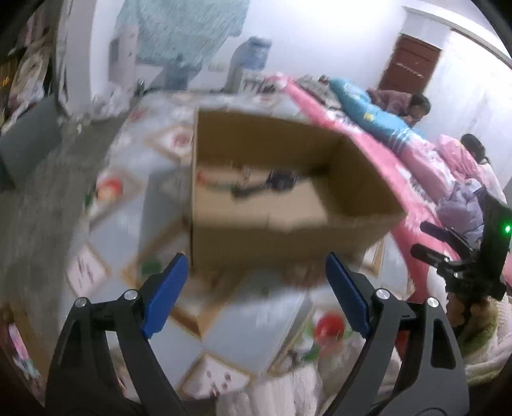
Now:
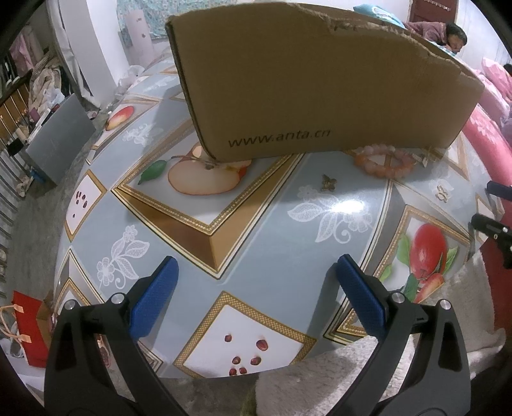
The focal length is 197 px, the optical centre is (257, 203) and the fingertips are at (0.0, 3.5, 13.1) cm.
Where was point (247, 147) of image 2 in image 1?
[218, 265]
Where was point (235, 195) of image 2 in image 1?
[209, 297]
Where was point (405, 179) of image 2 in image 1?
[317, 285]
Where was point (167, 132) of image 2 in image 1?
[157, 231]
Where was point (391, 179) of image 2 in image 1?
[307, 286]
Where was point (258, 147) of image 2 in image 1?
[225, 267]
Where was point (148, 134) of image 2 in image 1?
[140, 227]
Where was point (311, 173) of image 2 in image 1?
[256, 284]
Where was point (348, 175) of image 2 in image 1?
[278, 285]
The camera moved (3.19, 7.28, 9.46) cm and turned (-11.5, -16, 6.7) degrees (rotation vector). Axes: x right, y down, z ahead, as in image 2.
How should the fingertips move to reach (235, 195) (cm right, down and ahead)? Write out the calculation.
Same point in image 1: (209, 297)
Lens distortion: too large to triangulate
Depth by eye ≈ 13.9 cm
Right of the camera = (x - centre x) × depth / focal length = (235 - 257) × 13.9 / 197 = -1.6 cm
Down from the camera = (y - centre y) × depth / focal length = (195 - 203) × 13.9 / 197 = -0.6 cm
Offset = (right, down, depth) - fingertips = (-1.6, -0.6, 13.9) - (0.0, 3.5, 13.1) = (-1.6, -4.1, 0.8) cm
Is that point where the fingertips would close? no
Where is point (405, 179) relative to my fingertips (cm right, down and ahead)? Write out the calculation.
Same point in image 1: (317, 285)
Lens distortion: too large to triangulate
Depth by eye ≈ 13.9 cm
Right of the camera ≈ 13.3 cm
Down from the camera ≈ -2.2 cm
Offset = (right, down, depth) - fingertips = (13.3, -2.2, 13.9) - (0.0, 3.5, 13.1) = (13.3, -5.7, 0.8) cm
Is that point where the fingertips would close? no
